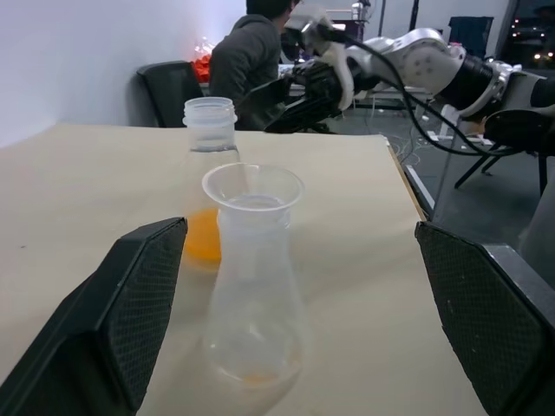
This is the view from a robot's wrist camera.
Input: Let me know the depth of the point at (155, 302). Give it in centimetres.
Output: Approximately 7.5cm
Input: At which pixel can you see the person, and how far away, in centimetres?
Output: (247, 61), 95.0cm
Input: what is distance of the point at (147, 283) to the camera
Give it in centimetres.
Output: Approximately 7.0cm
